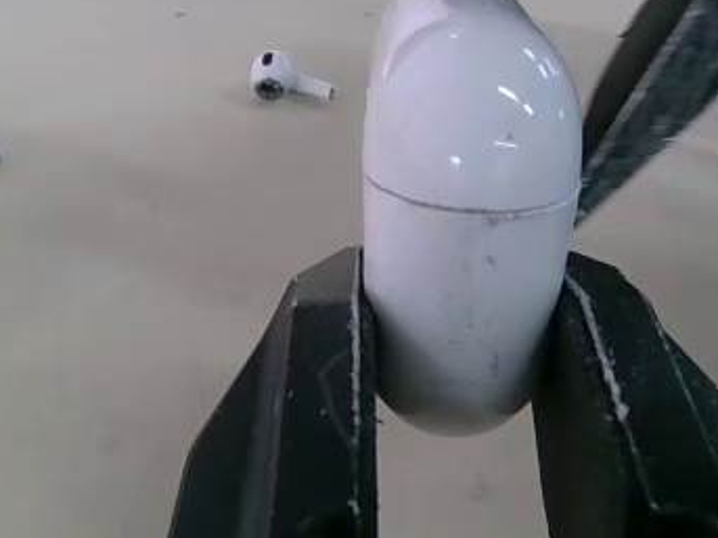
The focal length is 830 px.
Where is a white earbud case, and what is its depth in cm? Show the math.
Position in the image: (469, 191)
Opposite edges: (363, 203), (576, 203)
Size in pixels = 576 - 363 = 213 px
Real size: about 2.0 cm
Distance = focal length * real size / size in pixels = 830 * 2.0 / 213 = 7.8 cm
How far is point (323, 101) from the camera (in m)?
0.287
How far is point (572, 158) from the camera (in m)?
0.076
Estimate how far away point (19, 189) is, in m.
0.210
